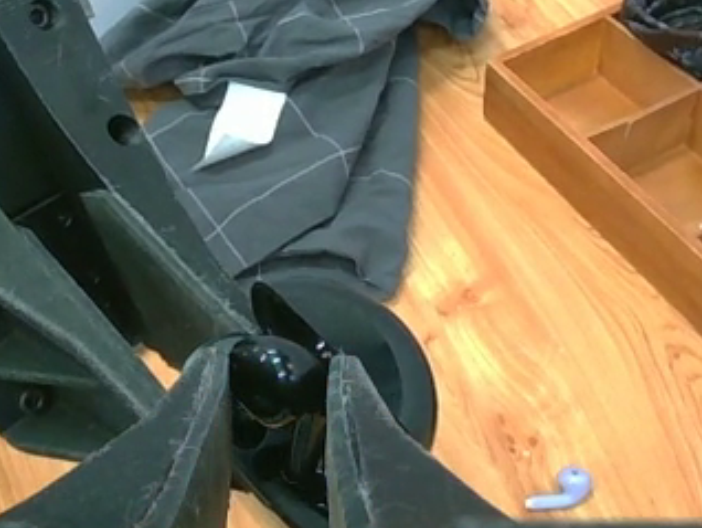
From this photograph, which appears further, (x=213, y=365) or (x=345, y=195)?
(x=345, y=195)

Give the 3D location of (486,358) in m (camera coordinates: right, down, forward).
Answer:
(0.072, 0.050, 0.460)

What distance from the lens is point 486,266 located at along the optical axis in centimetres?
49.8

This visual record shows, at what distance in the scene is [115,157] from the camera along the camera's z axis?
7.73 inches

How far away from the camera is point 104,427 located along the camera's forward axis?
0.20 m

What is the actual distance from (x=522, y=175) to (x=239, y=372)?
42.0cm

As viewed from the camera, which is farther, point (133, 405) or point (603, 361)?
point (603, 361)

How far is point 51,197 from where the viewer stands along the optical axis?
199mm

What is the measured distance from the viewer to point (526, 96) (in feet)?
1.69

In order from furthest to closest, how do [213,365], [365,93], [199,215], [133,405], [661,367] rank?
[365,93], [199,215], [661,367], [133,405], [213,365]

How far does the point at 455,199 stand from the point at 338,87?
0.10 meters

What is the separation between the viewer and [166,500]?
8.4cm

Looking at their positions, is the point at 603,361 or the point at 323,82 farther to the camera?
the point at 323,82

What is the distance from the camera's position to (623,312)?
1.546 ft

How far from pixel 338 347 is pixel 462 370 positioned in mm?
313

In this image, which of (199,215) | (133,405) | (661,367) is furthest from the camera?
(199,215)

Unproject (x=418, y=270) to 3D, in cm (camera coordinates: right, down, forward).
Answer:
(3.8, 0.4, 49.9)

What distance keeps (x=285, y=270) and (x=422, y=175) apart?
114 millimetres

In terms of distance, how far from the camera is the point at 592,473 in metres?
0.42

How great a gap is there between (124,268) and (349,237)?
0.972 ft

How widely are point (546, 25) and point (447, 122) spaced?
4.94 inches

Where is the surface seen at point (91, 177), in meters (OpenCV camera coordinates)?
(-0.060, -0.020, 0.195)

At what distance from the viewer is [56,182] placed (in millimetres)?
200
